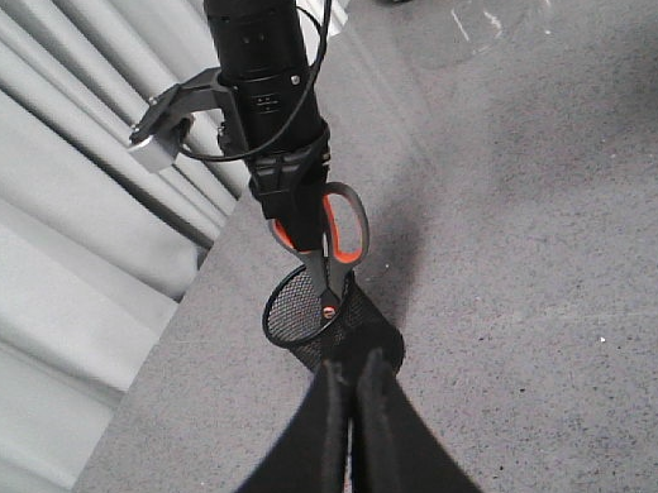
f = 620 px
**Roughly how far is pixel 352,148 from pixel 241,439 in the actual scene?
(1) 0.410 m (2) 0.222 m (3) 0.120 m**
(1)

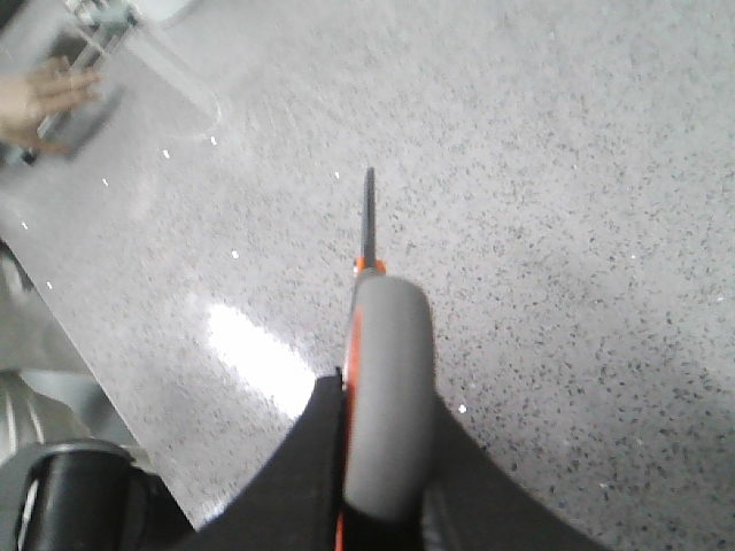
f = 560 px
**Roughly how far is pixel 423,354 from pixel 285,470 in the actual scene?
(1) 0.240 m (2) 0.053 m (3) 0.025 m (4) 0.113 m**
(3)

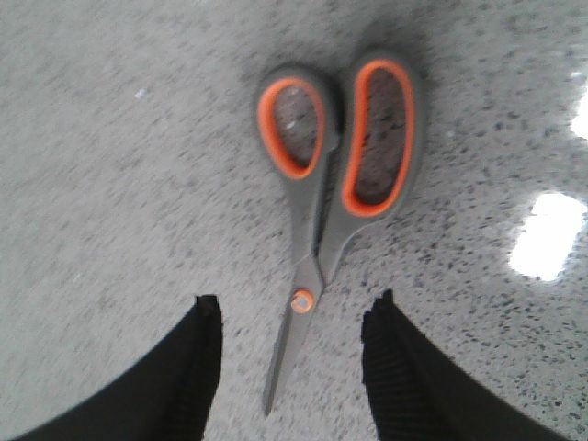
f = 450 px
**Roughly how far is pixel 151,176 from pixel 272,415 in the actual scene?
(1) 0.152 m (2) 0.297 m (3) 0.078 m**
(1)

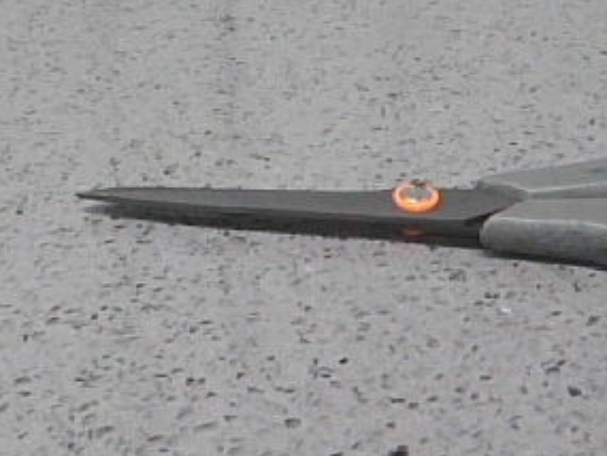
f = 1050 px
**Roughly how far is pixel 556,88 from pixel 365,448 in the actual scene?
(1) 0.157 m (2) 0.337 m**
(1)

